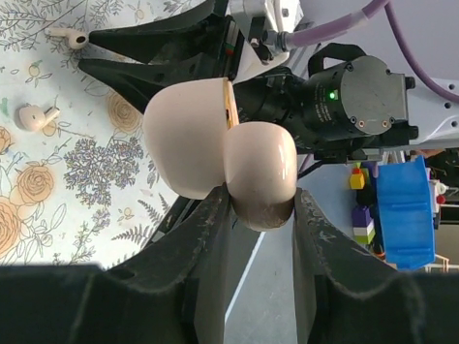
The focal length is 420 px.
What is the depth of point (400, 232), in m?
0.965
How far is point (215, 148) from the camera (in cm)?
13.2
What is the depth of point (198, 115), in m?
0.130
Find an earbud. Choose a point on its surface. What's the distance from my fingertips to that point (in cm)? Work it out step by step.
Where the fingertips would meet: at (260, 196), depth ≈ 14.9 cm
Earbud: at (77, 38), depth ≈ 33.4 cm
Forward = object depth - fingertip depth = 33.4 - 14.9 = 18.5 cm
Right of the fingertips ≈ -15.0 cm
Down from the fingertips ≈ -10.4 cm
Distance = √(forward² + right² + down²) = √(18.5² + (-15.0)² + (-10.4)²) = 26.0 cm
